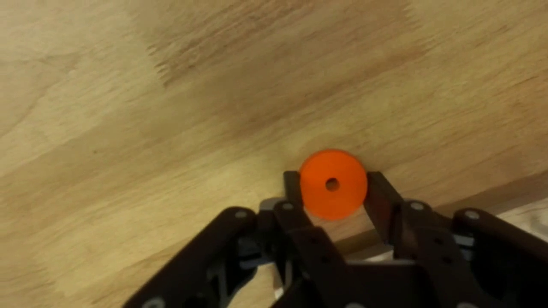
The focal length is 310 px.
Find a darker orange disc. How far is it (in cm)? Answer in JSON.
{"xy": [334, 178], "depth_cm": 16.6}
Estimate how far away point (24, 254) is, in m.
0.178
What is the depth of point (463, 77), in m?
0.164
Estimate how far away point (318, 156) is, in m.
0.163
